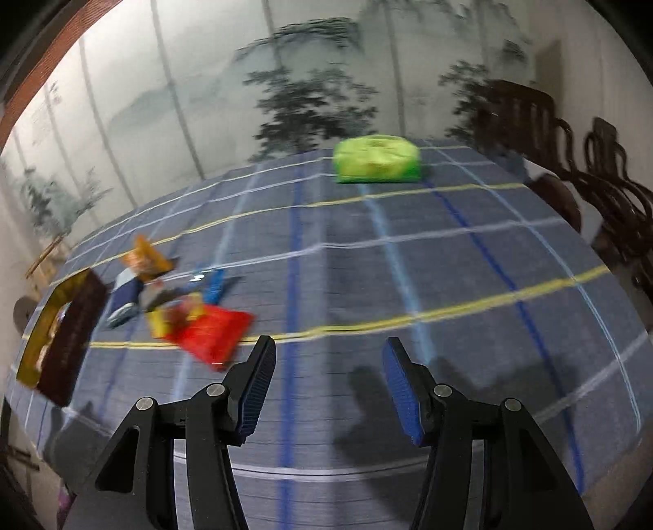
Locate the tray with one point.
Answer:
(37, 351)

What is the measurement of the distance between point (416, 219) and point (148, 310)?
0.322 metres

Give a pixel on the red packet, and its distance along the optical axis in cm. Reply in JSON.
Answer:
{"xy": [216, 334], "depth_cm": 19.8}

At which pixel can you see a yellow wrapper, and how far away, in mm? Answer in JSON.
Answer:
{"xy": [163, 322], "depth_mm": 192}

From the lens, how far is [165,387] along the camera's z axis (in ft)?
0.584

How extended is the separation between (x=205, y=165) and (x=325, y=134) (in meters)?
0.580

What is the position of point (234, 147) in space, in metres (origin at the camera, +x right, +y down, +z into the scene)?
(-0.421, -0.581, 0.971)

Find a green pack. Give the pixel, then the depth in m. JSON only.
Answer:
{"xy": [378, 159], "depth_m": 0.351}

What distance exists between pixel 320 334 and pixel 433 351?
0.089 m

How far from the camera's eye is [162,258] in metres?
0.293

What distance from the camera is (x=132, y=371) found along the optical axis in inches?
7.53

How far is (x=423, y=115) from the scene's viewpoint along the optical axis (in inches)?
37.34

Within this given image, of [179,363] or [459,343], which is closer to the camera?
[459,343]

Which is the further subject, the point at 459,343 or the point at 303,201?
the point at 303,201

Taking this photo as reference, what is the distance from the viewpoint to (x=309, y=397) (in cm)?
16.2

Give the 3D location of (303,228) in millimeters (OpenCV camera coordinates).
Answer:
(-31, -60, 313)

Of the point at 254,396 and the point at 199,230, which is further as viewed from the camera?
the point at 199,230

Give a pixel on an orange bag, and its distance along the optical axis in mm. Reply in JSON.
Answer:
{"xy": [147, 261], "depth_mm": 282}

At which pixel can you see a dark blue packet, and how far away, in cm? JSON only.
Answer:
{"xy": [127, 298], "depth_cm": 25.5}

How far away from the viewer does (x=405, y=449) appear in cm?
12.4

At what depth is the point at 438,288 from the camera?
0.211m

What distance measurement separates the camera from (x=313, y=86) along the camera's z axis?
0.814 m

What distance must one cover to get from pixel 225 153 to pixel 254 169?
1.996 ft
